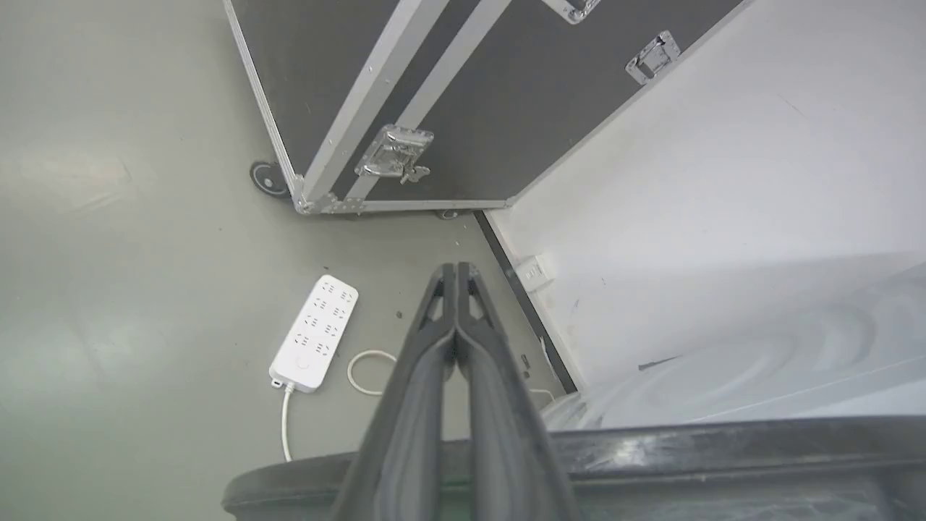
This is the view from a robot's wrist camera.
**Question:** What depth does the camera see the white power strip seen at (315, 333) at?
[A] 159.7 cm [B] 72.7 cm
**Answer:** B

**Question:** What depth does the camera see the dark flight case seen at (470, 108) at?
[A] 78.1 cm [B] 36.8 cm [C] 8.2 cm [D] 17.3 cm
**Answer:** A

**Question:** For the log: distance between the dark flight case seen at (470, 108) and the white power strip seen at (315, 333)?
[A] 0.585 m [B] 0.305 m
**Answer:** A

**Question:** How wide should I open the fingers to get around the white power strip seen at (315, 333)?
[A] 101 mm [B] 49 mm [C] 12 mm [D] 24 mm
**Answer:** A

